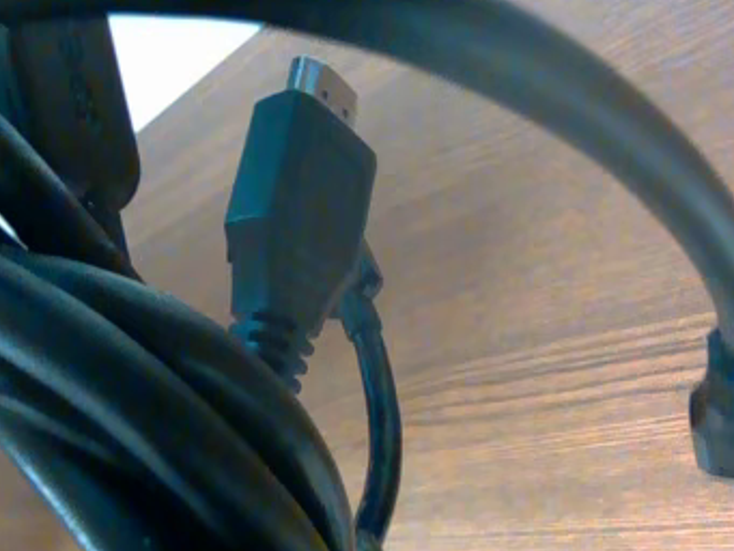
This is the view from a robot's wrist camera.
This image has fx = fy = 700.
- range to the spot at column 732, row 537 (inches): 13.2
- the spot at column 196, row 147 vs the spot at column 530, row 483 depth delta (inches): 12.8
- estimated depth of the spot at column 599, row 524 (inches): 14.8
